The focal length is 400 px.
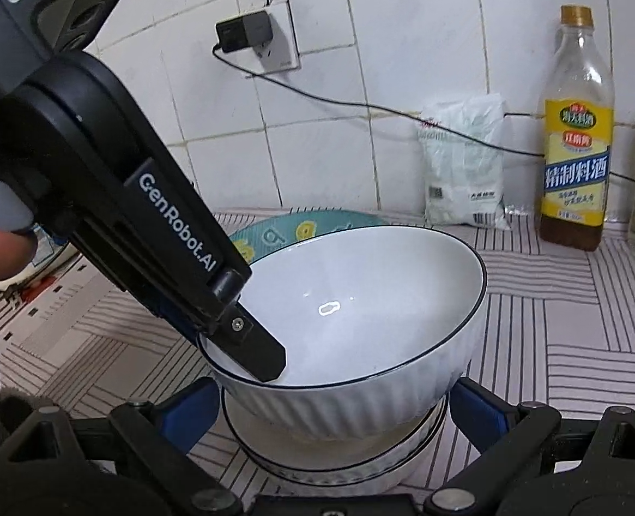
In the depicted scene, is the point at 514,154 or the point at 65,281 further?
the point at 65,281

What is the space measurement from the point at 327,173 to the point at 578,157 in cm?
32.8

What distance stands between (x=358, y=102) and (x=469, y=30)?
16.7cm

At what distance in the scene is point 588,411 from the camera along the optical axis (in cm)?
21.7

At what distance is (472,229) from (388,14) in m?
0.278

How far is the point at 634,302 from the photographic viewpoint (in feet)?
0.959

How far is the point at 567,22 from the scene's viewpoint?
0.958ft

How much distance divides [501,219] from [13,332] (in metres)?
0.668

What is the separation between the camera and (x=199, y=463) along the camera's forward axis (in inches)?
9.67

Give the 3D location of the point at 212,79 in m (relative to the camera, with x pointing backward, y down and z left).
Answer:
(-0.535, -0.260, 0.153)

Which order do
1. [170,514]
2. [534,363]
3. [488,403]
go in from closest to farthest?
[170,514], [488,403], [534,363]

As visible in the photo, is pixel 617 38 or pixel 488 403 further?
pixel 617 38

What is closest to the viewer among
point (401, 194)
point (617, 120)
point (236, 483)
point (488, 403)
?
point (488, 403)

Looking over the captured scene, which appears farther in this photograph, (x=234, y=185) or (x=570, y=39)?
(x=234, y=185)

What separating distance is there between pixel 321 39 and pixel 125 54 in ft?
1.141

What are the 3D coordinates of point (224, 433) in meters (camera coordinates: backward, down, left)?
(-0.266, 0.125, 0.068)

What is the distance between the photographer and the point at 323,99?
0.496m

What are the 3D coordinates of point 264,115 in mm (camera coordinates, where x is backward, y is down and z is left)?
(-540, -200, 75)

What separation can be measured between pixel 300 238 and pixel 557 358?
29.0 centimetres

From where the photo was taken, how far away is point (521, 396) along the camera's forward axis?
0.805 ft

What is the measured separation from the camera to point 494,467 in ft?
0.199

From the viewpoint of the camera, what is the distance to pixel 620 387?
224 millimetres

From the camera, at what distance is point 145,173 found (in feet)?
0.326
